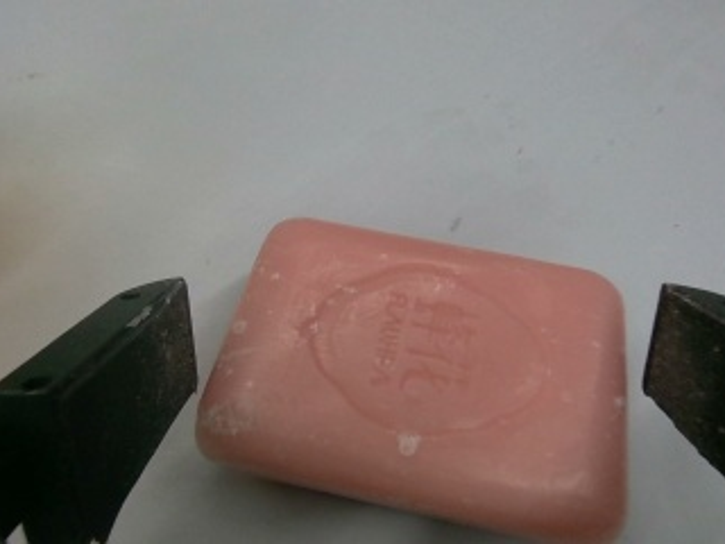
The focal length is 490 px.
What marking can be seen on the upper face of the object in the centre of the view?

An oval-like outline with characters inside it is impressed into the surface.

Depth estimate for the pink soap bar at (x=415, y=379), please. Use mm.

The pink soap bar at (x=415, y=379) sits about 87mm away.

ok so the point at (x=377, y=134) and the point at (x=311, y=413), which one is further away from the camera in this shot

The point at (x=377, y=134) is farther.

How far back from the lens is the point at (x=118, y=377), in mm?

Around 68mm.

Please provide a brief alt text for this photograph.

Pink soap bar between dark gripper jaws

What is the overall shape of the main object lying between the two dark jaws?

It is a rectangular block with rounded corners and edges.

What is the distance between the camera and the point at (x=259, y=366), in mm?

88mm from the camera.

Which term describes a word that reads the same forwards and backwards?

A palindrome

